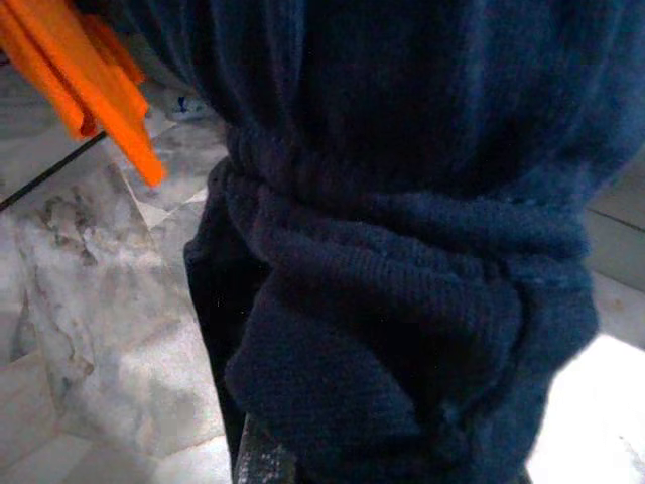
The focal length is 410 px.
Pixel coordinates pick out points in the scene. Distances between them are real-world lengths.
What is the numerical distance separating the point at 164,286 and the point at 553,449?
0.811 meters

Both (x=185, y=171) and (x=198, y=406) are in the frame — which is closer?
(x=198, y=406)

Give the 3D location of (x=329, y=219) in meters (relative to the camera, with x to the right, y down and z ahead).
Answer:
(0.000, -0.003, 0.061)

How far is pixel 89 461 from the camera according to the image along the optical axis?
0.718 meters

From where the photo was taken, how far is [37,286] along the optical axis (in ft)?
3.040

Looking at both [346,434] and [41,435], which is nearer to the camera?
[346,434]

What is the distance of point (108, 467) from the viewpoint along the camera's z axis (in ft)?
2.330

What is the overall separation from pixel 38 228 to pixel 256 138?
1.188 m

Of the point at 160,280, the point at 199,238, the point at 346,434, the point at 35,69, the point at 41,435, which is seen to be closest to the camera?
the point at 346,434

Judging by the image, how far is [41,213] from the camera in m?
1.054

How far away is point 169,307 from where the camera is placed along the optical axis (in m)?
0.875

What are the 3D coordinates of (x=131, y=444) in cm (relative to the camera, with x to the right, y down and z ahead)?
(-34.5, 36.0, 72.7)

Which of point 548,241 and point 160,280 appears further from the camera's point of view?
point 160,280

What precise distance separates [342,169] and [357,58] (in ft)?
0.050

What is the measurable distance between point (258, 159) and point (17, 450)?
944 mm

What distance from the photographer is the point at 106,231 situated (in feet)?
3.299

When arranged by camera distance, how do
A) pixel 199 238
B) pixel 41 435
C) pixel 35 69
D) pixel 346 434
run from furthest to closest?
pixel 41 435 > pixel 35 69 > pixel 199 238 > pixel 346 434

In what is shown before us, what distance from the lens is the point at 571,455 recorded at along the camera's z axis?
69.1cm

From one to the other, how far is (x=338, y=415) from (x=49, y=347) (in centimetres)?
99.2

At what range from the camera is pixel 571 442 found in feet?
2.292

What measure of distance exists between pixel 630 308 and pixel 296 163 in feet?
3.303

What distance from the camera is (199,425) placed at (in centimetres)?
73.7

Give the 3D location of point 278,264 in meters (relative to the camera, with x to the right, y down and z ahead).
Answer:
(-0.007, 0.004, 0.063)
